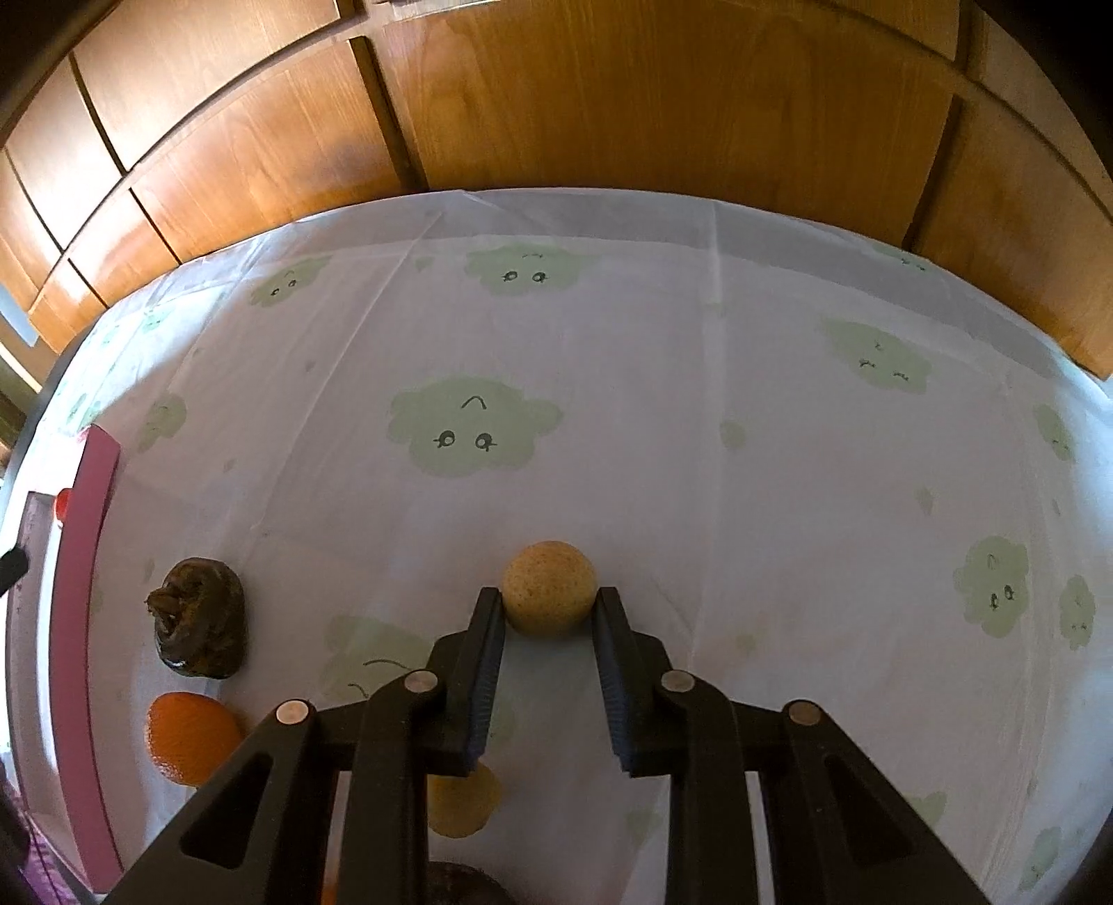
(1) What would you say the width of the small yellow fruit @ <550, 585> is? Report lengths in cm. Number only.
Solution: 2.5
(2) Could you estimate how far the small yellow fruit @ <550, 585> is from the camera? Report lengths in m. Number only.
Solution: 0.105
